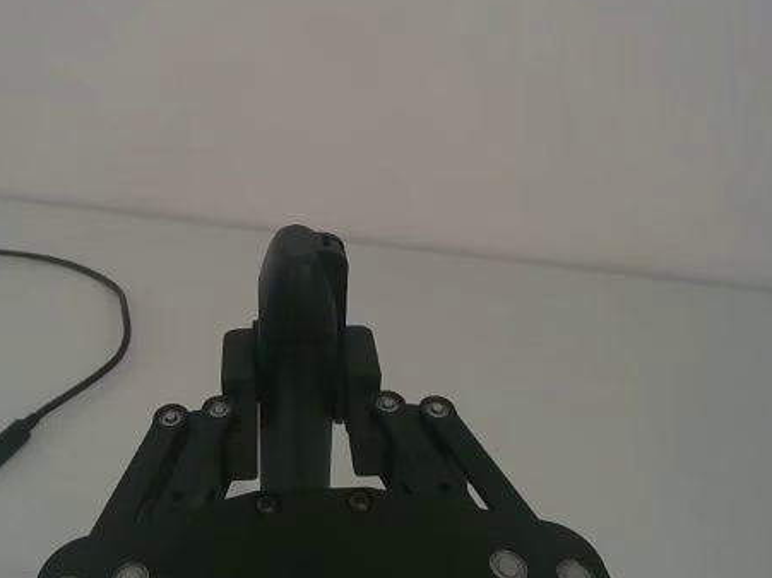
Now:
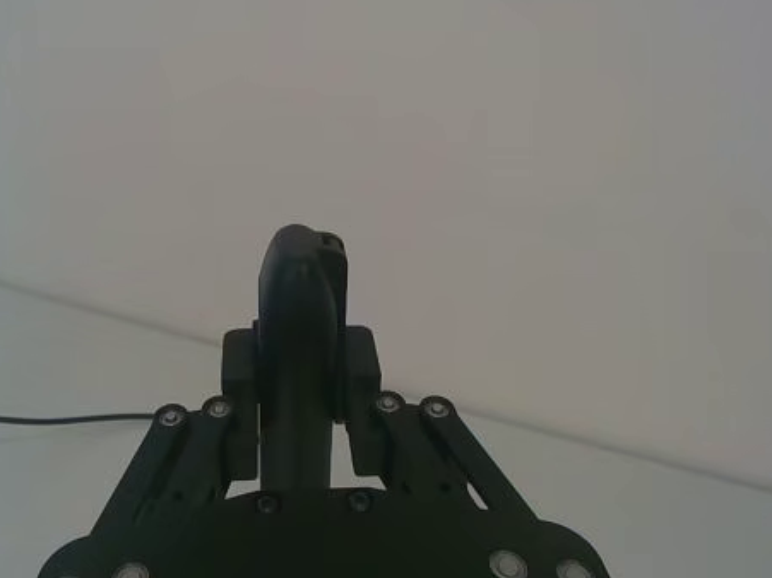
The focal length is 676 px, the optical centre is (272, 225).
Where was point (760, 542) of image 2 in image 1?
[529, 295]
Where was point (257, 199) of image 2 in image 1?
[66, 30]
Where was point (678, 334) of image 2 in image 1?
[466, 132]
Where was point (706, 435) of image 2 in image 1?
[489, 223]
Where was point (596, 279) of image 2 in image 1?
[397, 86]
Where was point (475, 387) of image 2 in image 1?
[293, 207]
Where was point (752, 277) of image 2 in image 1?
[523, 72]
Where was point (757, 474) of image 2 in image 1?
[527, 251]
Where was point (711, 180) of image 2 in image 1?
out of view
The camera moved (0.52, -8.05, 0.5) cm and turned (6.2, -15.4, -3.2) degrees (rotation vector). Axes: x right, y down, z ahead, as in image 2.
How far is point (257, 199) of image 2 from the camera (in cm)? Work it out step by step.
Same point in image 1: (66, 30)
Lens distortion: small
Corrected for the turn = (66, 30) rotated by (-6.2, 15.4, 3.2) degrees = (265, 108)
Parallax in y = 108 - 199 = -91 px
Pixels from centre = 108 - 225 = -117 px
Depth = (focal length · move down - pixels from centre · move ahead) / parallax = (676 · (-8.05) - (-117) · 0.5) / (-91) = (-5441.8 - (-58.5)) / (-91) = -5383.3 / (-91) = 59.2 cm
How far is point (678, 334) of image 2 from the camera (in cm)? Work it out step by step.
Same point in image 1: (466, 132)
Lens distortion: small
Corrected for the turn = (466, 132) rotated by (-6.2, 15.4, 3.2) degrees = (686, 217)
Parallax in y = 217 - 334 = -117 px
Pixels from centre = 217 - 225 = -8 px
Depth = (focal length · move down - pixels from centre · move ahead) / parallax = (676 · (-8.05) - (-8) · 0.5) / (-117) = (-5441.8 - (-4)) / (-117) = -5437.8 / (-117) = 46.5 cm
